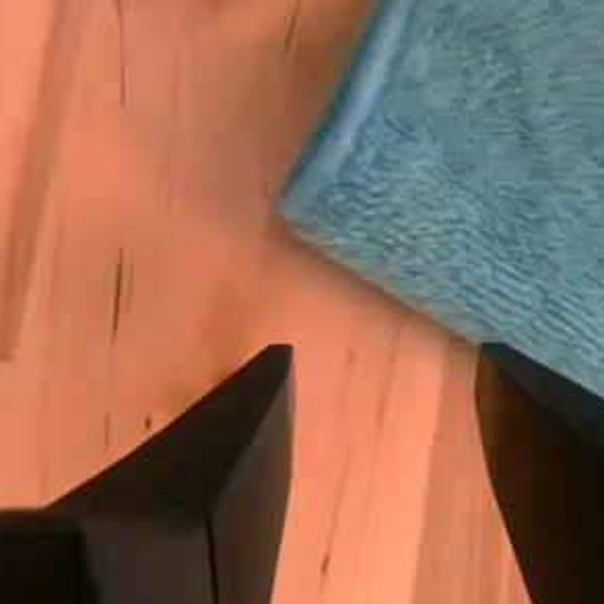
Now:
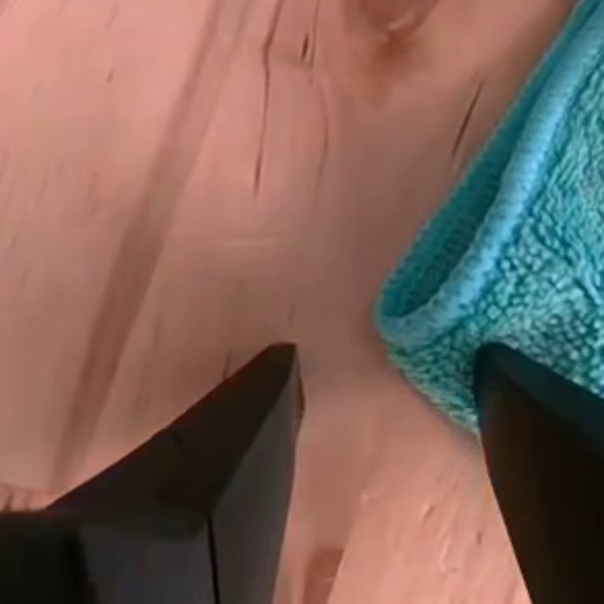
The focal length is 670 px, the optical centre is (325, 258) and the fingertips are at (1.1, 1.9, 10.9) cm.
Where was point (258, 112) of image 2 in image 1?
[116, 40]
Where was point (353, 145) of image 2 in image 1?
[200, 56]
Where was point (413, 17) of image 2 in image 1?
out of view
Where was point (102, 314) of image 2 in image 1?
[14, 217]
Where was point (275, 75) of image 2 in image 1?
[125, 7]
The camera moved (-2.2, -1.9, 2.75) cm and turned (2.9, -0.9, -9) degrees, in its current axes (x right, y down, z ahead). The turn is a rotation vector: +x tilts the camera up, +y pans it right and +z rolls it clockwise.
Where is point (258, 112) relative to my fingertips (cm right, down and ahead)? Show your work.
Match in image 1: (116, 40)
Lens distortion: small
With the camera's turn undone = (116, 40) rotated by (-2.9, 0.9, 9) degrees = (164, 49)
Disparity in x = 164 - 258 = -94 px
Pixels from centre = 164 - 325 = -161 px
Depth = (focal length * move right - pixels from centre * move ahead) / disparity = (670 * (-2.2) - (-161) * 2.75) / (-94) = (-1474 - (-442.75)) / (-94) = -1031.25 / (-94) = 11.0 cm
Right of the camera = (x - centre x) * depth / focal length = (258 - 325) * 11.0 / 670 = -1.1 cm
Down from the camera = (y - centre y) * depth / focal length = (112 - 258) * 11.0 / 670 = -2.4 cm
Offset = (right, down, depth) - fingertips = (-1.1, -2.4, 11.0) - (1.1, 1.9, 10.9) = (-2.2, -4.3, 0.1) cm
If I closed now, would that point be between the fingertips? no
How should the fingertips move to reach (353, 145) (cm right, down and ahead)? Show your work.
Match in image 1: (200, 56)
Lens distortion: small
With the camera's turn undone = (200, 56) rotated by (-2.9, 0.9, 9) degrees = (242, 77)
Disparity in x = 242 - 353 = -111 px
Pixels from centre = 242 - 325 = -83 px
Depth = (focal length * move right - pixels from centre * move ahead) / disparity = (670 * (-2.2) - (-83) * 2.75) / (-111) = (-1474 - (-228.25)) / (-111) = -1245.75 / (-111) = 11.2 cm
Right of the camera = (x - centre x) * depth / focal length = (353 - 325) * 11.2 / 670 = 0.5 cm
Down from the camera = (y - centre y) * depth / focal length = (145 - 258) * 11.2 / 670 = -1.9 cm
Offset = (right, down, depth) - fingertips = (0.5, -1.9, 11.2) - (1.1, 1.9, 10.9) = (-0.6, -3.8, 0.3) cm
If I closed now, would that point be between the fingertips? no
